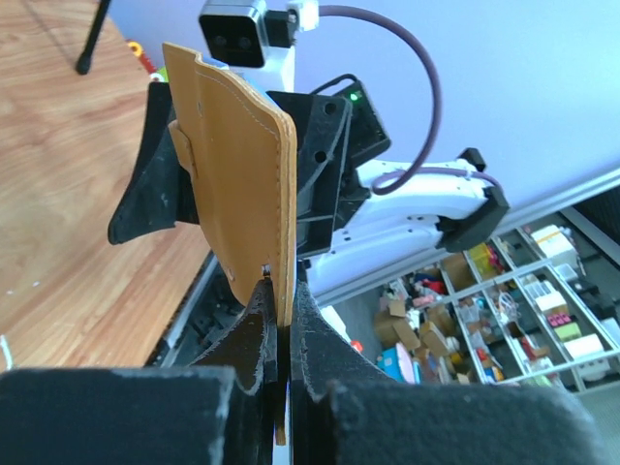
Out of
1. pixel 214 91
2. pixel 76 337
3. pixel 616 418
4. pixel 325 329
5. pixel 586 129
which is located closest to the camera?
pixel 325 329

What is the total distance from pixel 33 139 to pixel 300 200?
0.353 m

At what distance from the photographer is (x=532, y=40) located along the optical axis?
2.306 ft

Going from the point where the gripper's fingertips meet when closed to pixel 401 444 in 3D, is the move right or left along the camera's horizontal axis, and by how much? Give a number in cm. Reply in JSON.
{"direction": "right", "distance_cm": 1.6}

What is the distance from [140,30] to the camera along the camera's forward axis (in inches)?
29.67

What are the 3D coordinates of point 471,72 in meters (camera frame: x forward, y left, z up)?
(0.731, -0.275, 0.275)

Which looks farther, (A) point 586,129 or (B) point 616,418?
(B) point 616,418

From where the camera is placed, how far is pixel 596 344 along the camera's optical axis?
3934mm

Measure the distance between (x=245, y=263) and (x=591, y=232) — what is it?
5.896m

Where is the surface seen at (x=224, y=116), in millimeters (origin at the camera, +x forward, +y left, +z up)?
(136, 28, 38)

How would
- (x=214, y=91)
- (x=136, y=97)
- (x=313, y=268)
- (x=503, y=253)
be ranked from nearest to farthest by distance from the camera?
(x=214, y=91) < (x=313, y=268) < (x=136, y=97) < (x=503, y=253)

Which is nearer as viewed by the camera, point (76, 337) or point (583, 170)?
point (76, 337)

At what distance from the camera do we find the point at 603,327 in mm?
4022

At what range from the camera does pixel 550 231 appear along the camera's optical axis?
5049 mm

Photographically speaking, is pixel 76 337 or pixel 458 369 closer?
pixel 76 337

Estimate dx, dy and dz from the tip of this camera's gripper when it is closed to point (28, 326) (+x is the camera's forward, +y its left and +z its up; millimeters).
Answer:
(195, 233, -62)

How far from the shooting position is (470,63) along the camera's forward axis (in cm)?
72.4

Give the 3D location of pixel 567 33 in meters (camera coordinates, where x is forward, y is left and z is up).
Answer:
(0.696, -0.415, 0.322)

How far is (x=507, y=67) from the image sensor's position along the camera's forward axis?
0.725 metres

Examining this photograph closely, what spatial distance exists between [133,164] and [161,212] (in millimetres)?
344

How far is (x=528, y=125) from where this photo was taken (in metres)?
0.775

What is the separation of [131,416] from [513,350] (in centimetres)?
476.3

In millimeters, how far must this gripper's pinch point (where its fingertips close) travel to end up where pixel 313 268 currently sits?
418

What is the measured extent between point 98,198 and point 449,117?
603 mm

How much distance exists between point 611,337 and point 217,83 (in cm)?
484.5

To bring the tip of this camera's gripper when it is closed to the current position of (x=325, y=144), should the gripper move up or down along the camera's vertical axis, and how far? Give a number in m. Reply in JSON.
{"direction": "up", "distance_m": 0.073}

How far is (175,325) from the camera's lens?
517 mm
